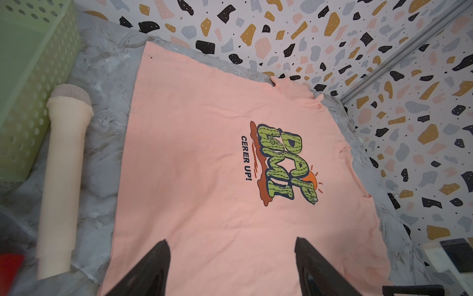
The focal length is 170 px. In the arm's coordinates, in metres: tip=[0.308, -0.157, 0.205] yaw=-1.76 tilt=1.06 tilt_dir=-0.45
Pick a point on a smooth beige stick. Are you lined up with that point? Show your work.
Smooth beige stick: pixel (64, 179)
Where the gripper would land, going straight down: (176, 258)
Offset right in the picture: about -0.150 m
Offset up in the picture: about 0.078 m
Picture right, in the arm's axes = (cos(yaw), sin(yaw)) = (cos(-1.76), sin(-1.76)) = (-0.188, -0.982)
Picture up, in the arm's axes = (-sin(yaw), cos(yaw)) = (0.982, -0.188)
Move = offset right * picture right + offset up * picture up = -0.150 * (-0.188, -0.982) + 0.078 * (0.982, -0.188) = (0.105, 0.133) m
Goal = tip + move = (0.308, -0.157) + (0.105, 0.133) = (0.413, -0.024) m
Distance to move = sqrt(0.105^2 + 0.133^2) = 0.169 m
Lined up (within 0.02 m)? 0.169 >= 0.02, so no
